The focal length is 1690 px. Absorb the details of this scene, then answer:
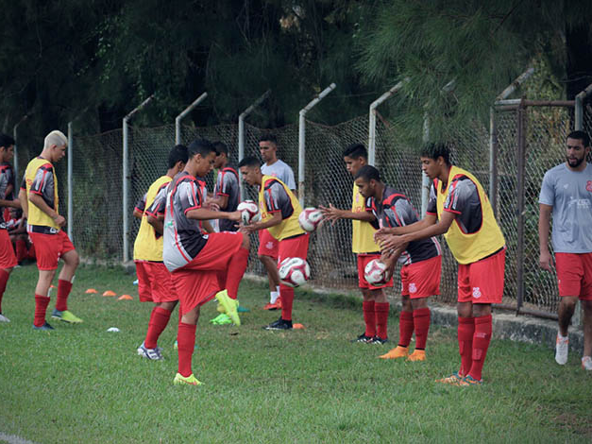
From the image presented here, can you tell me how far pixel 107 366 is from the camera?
49.0ft

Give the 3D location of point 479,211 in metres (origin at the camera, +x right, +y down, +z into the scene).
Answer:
(1.49, -0.09, 13.81)

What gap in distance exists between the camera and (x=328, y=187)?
2605cm

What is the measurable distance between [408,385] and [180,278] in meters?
2.06

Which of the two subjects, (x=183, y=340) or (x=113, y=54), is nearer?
(x=183, y=340)

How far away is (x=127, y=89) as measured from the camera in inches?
1326

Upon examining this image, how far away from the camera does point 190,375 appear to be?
44.5 ft

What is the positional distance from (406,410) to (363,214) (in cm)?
522

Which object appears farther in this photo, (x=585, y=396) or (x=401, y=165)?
(x=401, y=165)

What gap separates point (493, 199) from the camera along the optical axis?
62.4ft

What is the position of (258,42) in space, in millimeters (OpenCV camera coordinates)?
(-635, -3007, 28464)

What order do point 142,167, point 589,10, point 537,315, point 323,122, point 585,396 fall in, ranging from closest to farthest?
1. point 589,10
2. point 585,396
3. point 537,315
4. point 323,122
5. point 142,167

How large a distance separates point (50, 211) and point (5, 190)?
170cm

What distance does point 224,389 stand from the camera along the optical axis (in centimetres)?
1325

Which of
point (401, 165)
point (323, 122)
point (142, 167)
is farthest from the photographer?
point (142, 167)

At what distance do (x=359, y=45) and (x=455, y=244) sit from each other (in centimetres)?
1021

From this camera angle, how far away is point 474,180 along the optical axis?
13.9 metres

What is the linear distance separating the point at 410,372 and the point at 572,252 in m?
1.89

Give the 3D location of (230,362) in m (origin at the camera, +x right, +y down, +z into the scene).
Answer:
(-0.60, 1.30, 15.67)

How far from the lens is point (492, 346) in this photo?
684 inches

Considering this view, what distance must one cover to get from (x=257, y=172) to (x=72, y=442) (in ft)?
33.5

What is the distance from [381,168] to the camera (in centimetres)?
2326

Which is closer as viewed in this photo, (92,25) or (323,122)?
(323,122)
